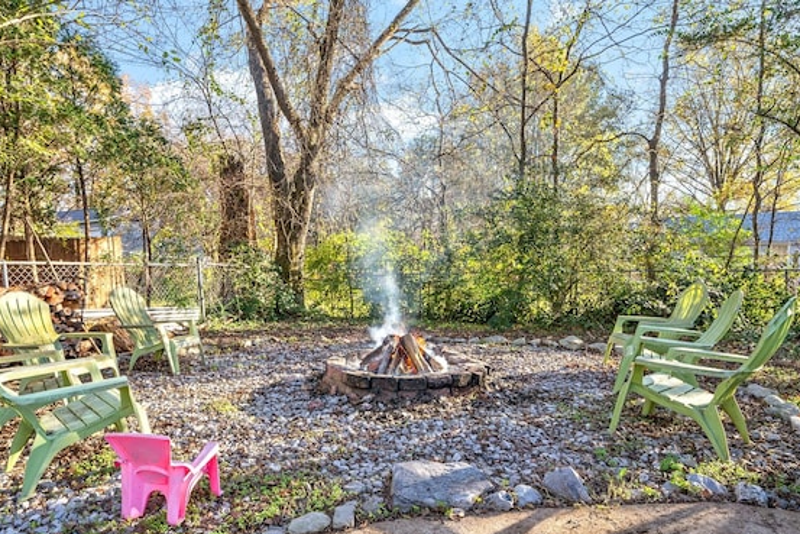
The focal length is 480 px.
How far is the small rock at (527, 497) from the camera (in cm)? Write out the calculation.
Opposite edges: (513, 495), (542, 495)
Physical size ≈ 12.9 cm
Size in the image = 542 − 513 = 29 px
Distance from the camera = focal length × physical size ÷ size in the image = 480 × 12.9 ÷ 29 = 213.5 cm
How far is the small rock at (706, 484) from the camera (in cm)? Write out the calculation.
Opposite edges: (686, 474), (727, 494)
Physical size ≈ 21.1 cm
Size in the image = √((727 − 686)² + (494 − 474)²) = 46 px
Distance from the camera = focal length × physical size ÷ size in the image = 480 × 21.1 ÷ 46 = 220.2 cm
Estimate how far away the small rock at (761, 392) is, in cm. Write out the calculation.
Opposite edges: (745, 385), (777, 396)
Physical size ≈ 25.8 cm
Size in the image = √((777 − 745)² + (396 − 385)²) = 34 px
Distance from the camera = focal length × physical size ÷ size in the image = 480 × 25.8 ÷ 34 = 364.2 cm
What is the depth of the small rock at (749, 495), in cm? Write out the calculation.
Opposite edges: (734, 491), (768, 496)
Physical size ≈ 15.9 cm
Size in the image = √((768 − 734)² + (496 − 491)²) = 34 px
Distance from the camera = focal length × physical size ÷ size in the image = 480 × 15.9 ÷ 34 = 224.5 cm
